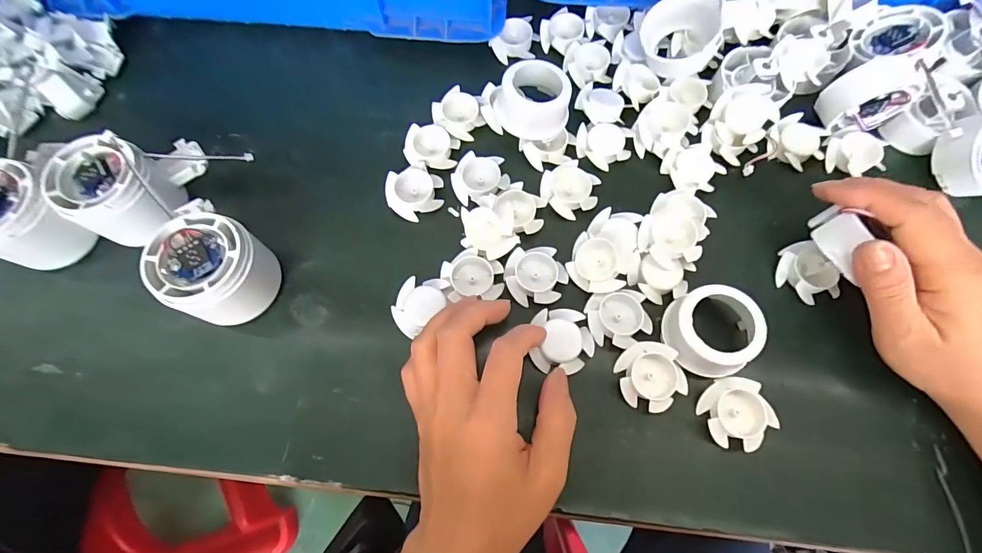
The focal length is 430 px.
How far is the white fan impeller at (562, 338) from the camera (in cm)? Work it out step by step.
Endpoints: (568, 308), (568, 375)
Real size ~ 4.2 cm
Size in pixels = 375 - 308 = 67 px
Depth = focal length * real size / size in pixels = 430 * 4.2 / 67 = 27.0 cm
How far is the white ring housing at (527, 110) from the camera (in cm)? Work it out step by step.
Endpoints: (534, 59), (533, 140)
Real size ~ 5.8 cm
Size in pixels = sqrt((534 - 533)**2 + (140 - 59)**2) = 81 px
Depth = focal length * real size / size in pixels = 430 * 5.8 / 81 = 30.8 cm
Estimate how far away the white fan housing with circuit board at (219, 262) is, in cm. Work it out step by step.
Endpoints: (139, 269), (281, 269)
Real size ~ 8.8 cm
Size in pixels = 281 - 139 = 142 px
Depth = focal length * real size / size in pixels = 430 * 8.8 / 142 = 26.6 cm
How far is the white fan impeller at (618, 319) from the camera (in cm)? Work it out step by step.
Endpoints: (587, 320), (651, 320)
Real size ~ 4.1 cm
Size in pixels = 651 - 587 = 64 px
Depth = focal length * real size / size in pixels = 430 * 4.1 / 64 = 27.5 cm
